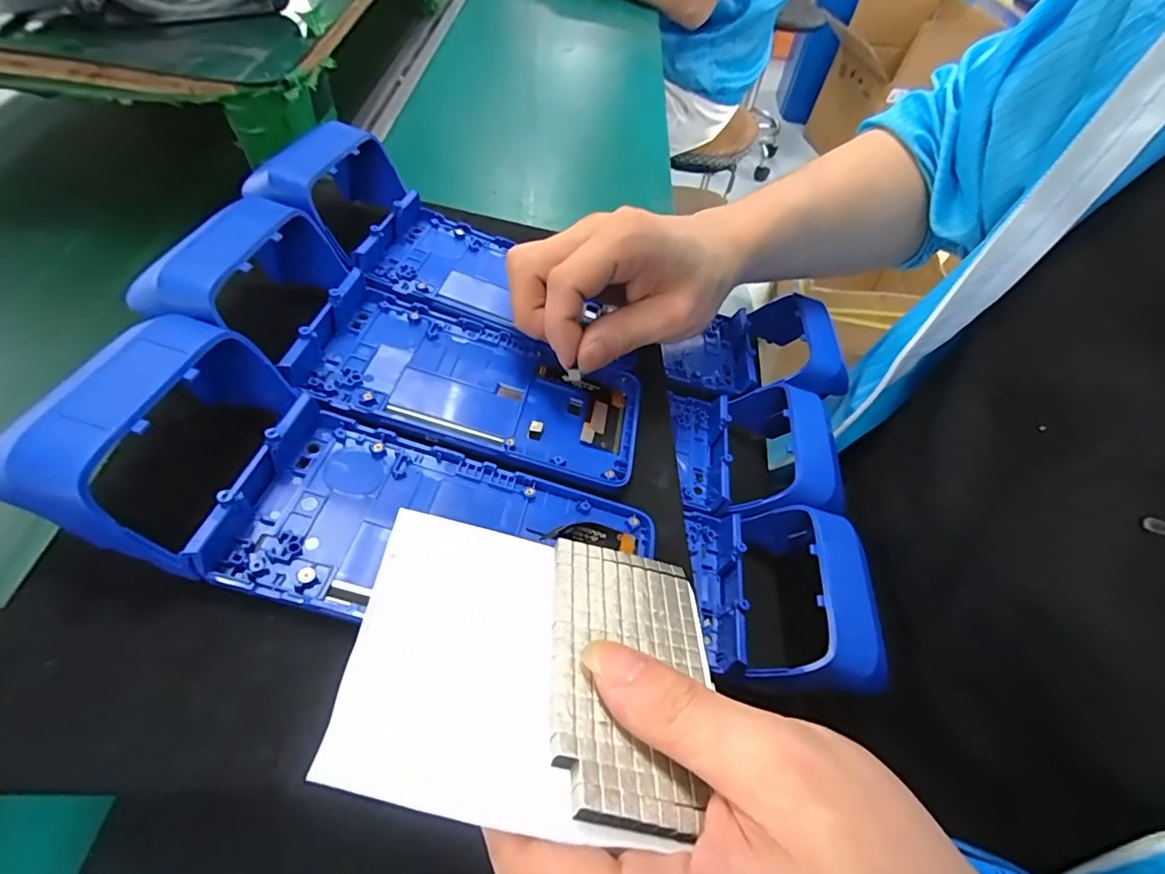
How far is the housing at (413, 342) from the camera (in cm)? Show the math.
Opposite edges: (161, 258), (630, 478)
Physical size ≈ 25.7 cm
Size in the image = √((630 − 161)² + (478 − 258)²) = 518 px
Focal length ≈ 520 px
Distance from the camera = focal length × physical size ÷ size in the image = 520 × 25.7 ÷ 518 = 25.8 cm
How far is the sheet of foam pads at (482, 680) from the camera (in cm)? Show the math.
Opposite edges: (332, 708), (709, 792)
Physical size ≈ 12.3 cm
Size in the image = √((709 − 332)² + (792 − 708)²) = 386 px
Distance from the camera = focal length × physical size ÷ size in the image = 520 × 12.3 ÷ 386 = 16.6 cm
